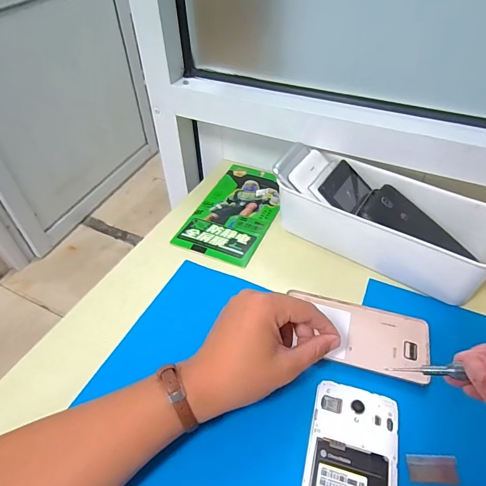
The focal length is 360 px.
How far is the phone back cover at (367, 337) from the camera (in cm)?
36.8
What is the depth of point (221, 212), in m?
0.506
